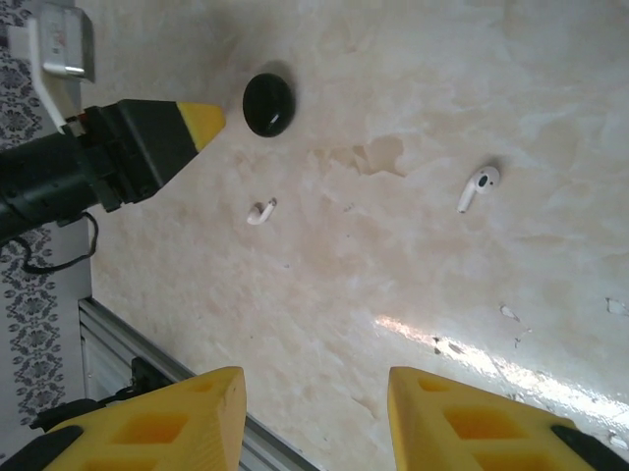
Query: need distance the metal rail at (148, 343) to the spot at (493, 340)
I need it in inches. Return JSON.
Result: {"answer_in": 18.4}
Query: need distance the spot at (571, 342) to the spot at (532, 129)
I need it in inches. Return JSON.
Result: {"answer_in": 4.6}
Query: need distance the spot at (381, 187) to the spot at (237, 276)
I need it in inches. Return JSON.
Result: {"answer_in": 7.3}
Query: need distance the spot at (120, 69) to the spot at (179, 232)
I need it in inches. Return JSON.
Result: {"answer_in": 8.9}
